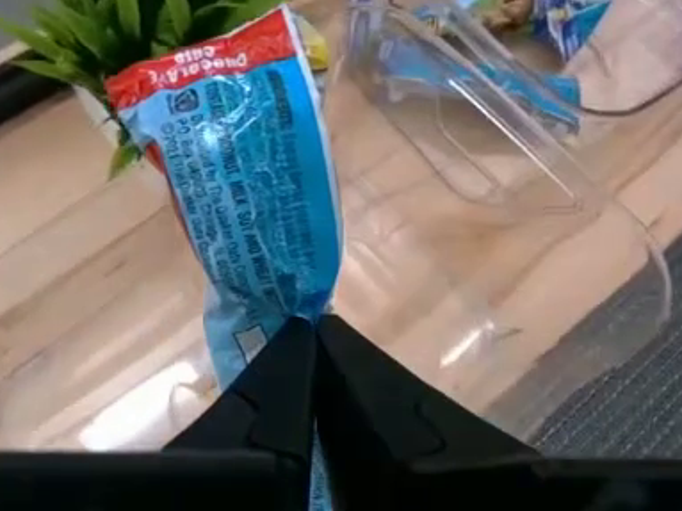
### Estimate depth: pixel (552, 22). In mm, please. No need to be exact.
369 mm

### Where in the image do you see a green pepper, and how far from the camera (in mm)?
green pepper not found

### Pixel (237, 262) or pixel (317, 15), which one's closer?
pixel (237, 262)

### Need depth of the blue bar at (246, 159) from the camera. In mm, please. No need to be exact.
94 mm

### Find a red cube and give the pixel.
can't see any red cube

